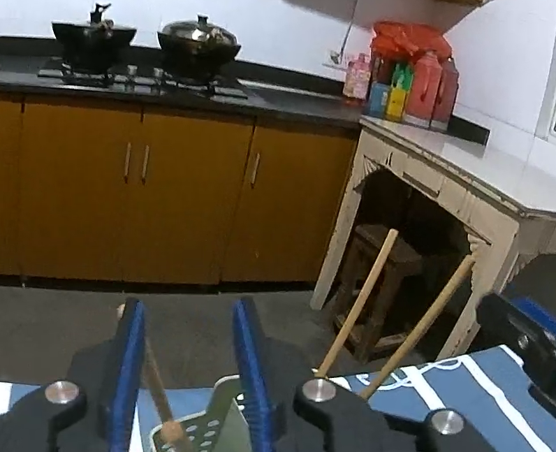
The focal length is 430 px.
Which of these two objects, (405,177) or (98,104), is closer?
(98,104)

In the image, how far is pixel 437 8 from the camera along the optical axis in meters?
2.07

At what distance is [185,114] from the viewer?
1293 millimetres

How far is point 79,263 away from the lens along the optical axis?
1398 mm

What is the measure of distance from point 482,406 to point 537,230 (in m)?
0.59

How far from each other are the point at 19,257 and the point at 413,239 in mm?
1392

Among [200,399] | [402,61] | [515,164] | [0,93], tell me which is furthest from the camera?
[402,61]

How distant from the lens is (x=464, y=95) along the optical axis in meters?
1.98

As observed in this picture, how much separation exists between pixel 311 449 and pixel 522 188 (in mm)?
1216

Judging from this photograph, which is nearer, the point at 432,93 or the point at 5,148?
the point at 5,148

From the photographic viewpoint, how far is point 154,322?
1437mm

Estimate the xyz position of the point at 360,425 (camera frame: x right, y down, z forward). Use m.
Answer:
(0.017, 0.036, 0.072)

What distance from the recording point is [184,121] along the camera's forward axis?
1.30 metres

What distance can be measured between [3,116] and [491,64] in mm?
2063

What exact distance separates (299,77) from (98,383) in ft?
6.64

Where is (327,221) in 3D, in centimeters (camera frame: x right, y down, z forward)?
(19.7, -1.9, 170.6)

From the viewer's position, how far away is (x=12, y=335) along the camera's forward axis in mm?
1131

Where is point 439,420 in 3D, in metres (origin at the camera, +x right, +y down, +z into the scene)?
(0.033, 0.038, 0.074)

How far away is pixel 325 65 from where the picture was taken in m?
2.00

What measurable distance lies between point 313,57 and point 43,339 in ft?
5.52

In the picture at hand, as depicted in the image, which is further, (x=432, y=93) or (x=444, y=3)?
(x=444, y=3)

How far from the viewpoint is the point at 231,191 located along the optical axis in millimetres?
1487

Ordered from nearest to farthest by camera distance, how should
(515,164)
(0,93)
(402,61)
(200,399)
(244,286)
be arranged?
(200,399) < (0,93) < (515,164) < (244,286) < (402,61)
